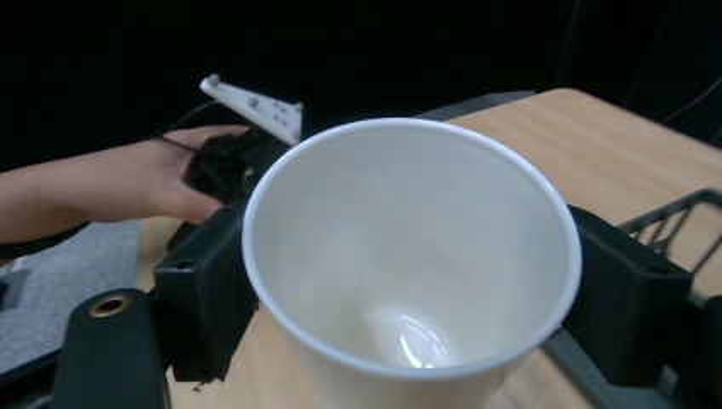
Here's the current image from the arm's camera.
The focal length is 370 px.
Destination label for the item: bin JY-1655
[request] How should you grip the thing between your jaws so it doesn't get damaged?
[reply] Hold it gently and evenly from both sides so its thin wall isn't crushed.
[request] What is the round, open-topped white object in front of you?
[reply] It is a white cup.
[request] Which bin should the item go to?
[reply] Bin JY-1655
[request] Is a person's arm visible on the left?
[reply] Yes, it is.
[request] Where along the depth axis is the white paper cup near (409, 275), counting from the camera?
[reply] Around 13.6cm.
